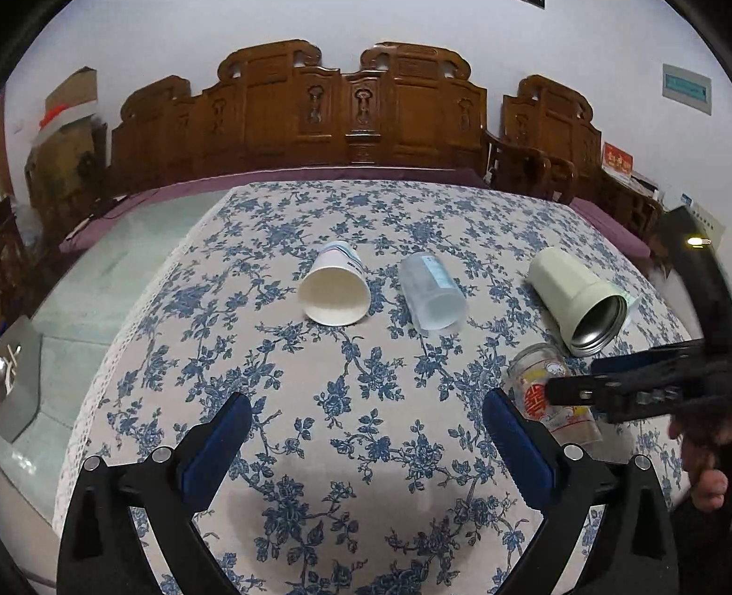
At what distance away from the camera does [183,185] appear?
112.2 cm

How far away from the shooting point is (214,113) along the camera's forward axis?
1.064m

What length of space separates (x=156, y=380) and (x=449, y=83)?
1.496 m

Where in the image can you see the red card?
(618,161)

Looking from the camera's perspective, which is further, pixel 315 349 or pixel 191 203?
pixel 191 203

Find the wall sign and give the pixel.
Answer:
[687,90]

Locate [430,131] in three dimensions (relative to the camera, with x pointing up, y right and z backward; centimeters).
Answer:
(77.6, 29.5, -115.7)

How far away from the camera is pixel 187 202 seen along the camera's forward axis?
61.1cm

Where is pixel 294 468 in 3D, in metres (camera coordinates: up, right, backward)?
(-0.125, -0.054, -0.181)

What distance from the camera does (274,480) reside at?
17.2 cm

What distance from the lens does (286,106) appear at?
1.085m

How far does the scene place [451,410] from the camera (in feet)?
0.729

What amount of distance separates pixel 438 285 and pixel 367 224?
0.257 metres

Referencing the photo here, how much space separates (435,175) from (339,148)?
44.7 cm

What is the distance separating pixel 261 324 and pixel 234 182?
1.021 m

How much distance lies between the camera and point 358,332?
292mm

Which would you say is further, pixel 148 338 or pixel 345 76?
pixel 345 76

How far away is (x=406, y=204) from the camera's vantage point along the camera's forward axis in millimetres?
562

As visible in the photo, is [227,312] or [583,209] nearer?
[227,312]

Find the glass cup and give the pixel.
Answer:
(534,398)
